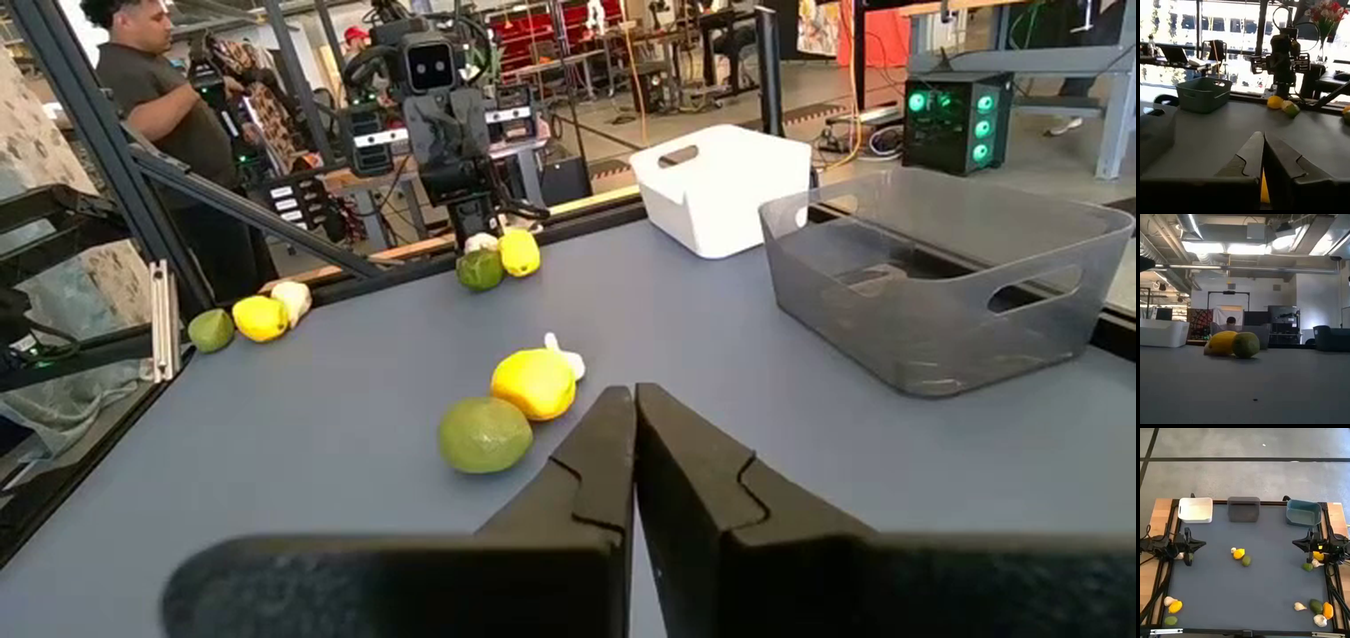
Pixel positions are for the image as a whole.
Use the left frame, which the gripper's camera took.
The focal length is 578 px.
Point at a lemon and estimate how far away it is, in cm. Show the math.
Pixel: (518, 254)
Edge pixels: (514, 228), (525, 277)
Size in pixels = sqrt((525 - 514)^2 + (277 - 228)^2) = 50 px
True size ≈ 5.9 cm
Depth = focal length * true size / size in pixels = 578 * 5.9 / 50 = 68.2 cm
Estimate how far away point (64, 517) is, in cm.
43.1
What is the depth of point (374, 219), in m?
2.16
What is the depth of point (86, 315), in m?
2.60
